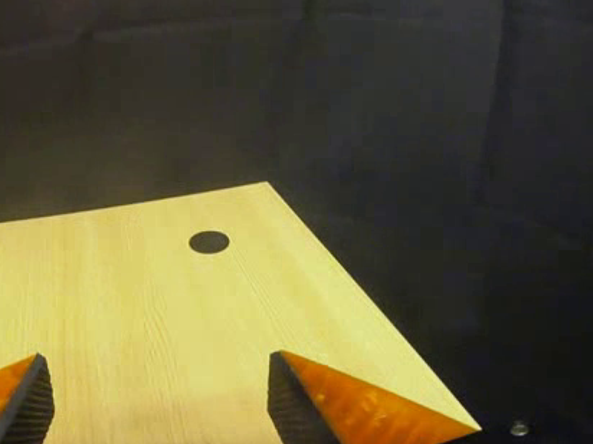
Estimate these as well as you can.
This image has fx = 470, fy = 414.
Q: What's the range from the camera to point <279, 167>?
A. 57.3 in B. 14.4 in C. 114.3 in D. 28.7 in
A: D
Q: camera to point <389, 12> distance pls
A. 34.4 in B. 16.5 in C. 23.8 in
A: C
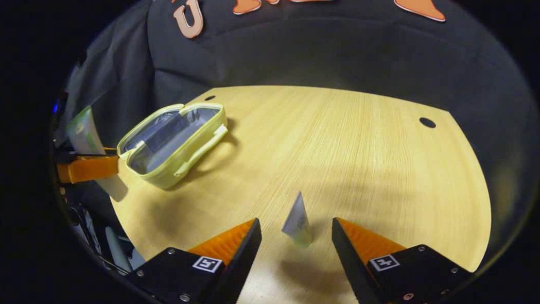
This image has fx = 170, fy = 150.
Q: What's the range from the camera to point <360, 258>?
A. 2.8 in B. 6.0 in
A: A
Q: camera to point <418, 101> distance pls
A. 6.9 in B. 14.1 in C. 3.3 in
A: B
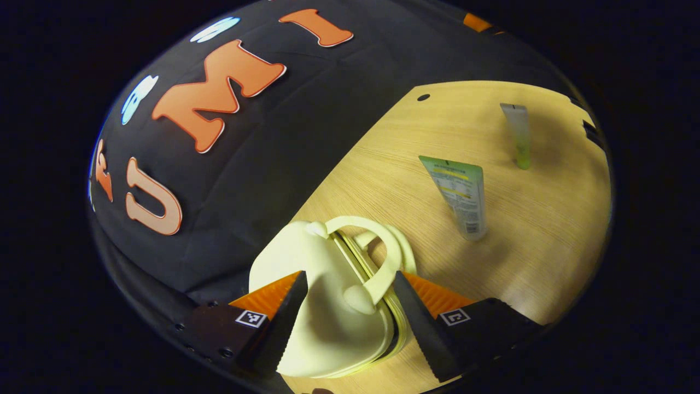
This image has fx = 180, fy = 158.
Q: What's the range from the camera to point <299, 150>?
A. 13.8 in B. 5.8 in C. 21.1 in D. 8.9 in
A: C
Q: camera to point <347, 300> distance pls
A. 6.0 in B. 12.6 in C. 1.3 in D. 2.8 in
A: A
